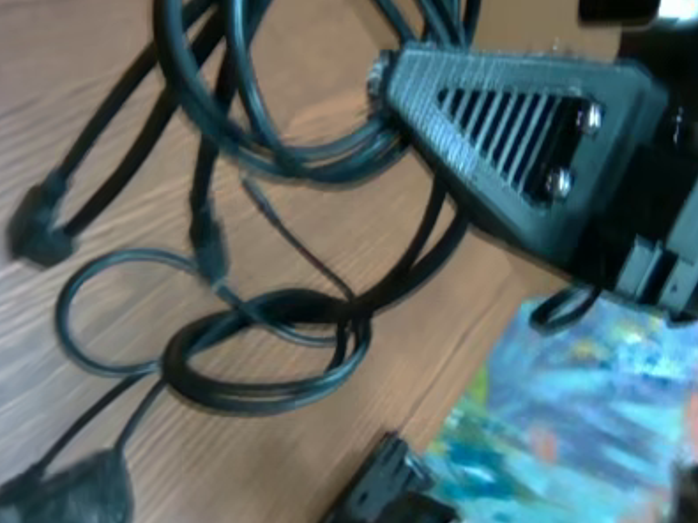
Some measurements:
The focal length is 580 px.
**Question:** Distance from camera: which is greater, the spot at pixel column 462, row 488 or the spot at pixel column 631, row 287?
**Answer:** The spot at pixel column 462, row 488

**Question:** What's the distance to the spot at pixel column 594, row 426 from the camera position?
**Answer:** 40.9 inches

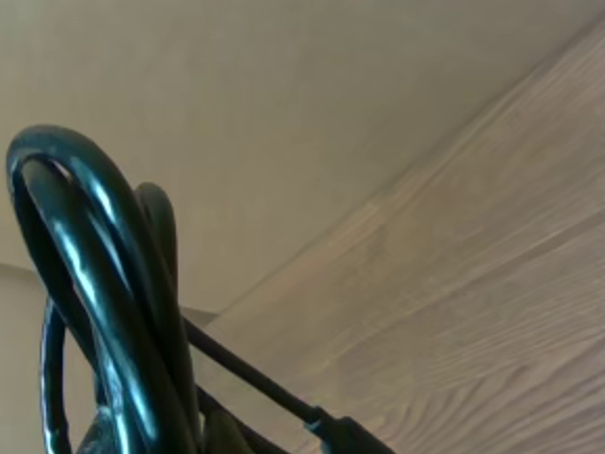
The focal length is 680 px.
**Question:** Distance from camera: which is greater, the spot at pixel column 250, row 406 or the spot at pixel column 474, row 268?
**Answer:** The spot at pixel column 250, row 406

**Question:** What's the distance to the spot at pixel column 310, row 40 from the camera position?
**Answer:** 24.5 inches

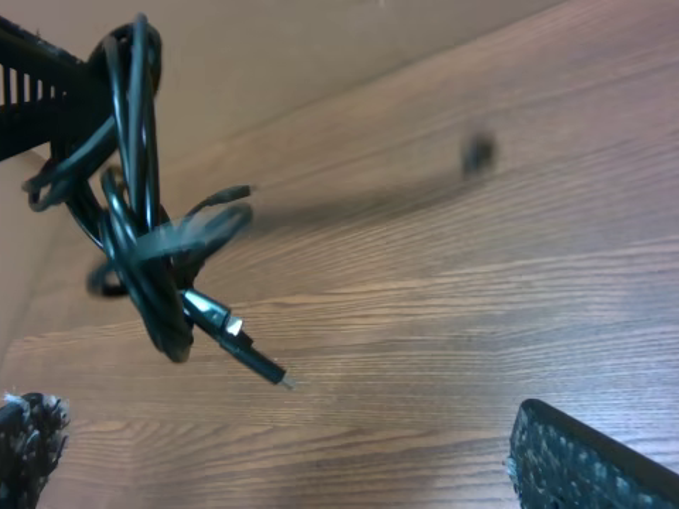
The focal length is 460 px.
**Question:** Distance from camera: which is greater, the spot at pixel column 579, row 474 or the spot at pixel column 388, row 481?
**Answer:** The spot at pixel column 388, row 481

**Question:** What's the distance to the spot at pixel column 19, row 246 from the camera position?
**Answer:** 38.3 inches

